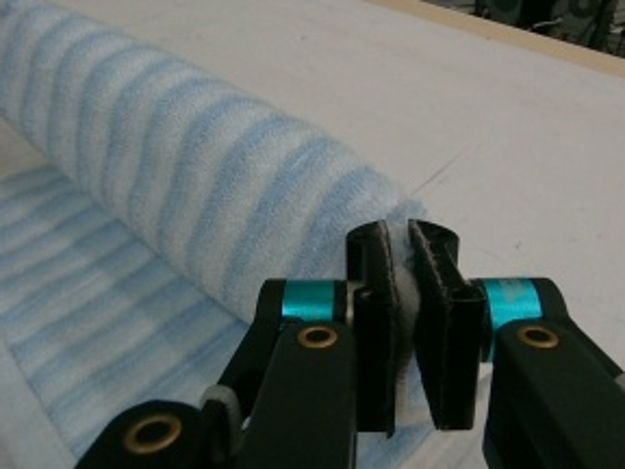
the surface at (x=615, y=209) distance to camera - 22.4 cm
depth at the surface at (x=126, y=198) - 18.0 cm
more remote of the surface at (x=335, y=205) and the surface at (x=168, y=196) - the surface at (x=168, y=196)
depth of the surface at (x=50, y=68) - 19.1 cm
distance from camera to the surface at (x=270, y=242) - 13.7 cm
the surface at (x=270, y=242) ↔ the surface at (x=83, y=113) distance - 9.8 cm
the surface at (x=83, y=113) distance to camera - 18.3 cm
